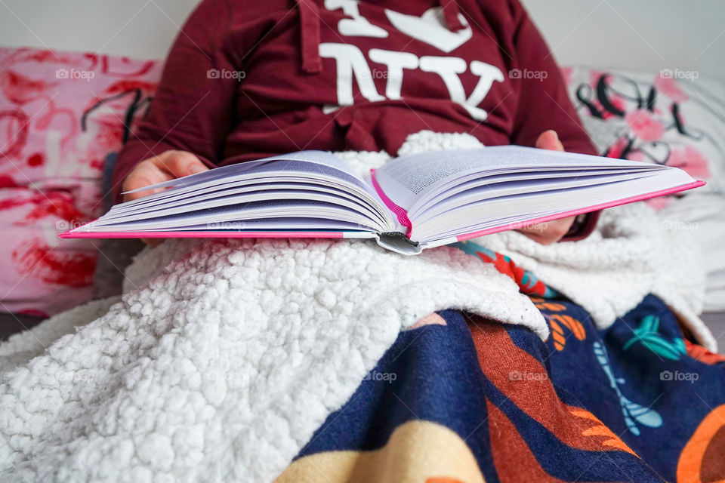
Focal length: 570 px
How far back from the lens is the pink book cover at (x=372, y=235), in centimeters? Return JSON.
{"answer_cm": 25.4}
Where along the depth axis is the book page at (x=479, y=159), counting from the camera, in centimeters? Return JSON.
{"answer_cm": 28.4}
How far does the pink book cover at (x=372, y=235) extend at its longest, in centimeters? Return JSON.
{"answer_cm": 30.4}
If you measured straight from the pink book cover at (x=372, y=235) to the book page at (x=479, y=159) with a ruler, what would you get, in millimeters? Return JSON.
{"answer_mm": 72}
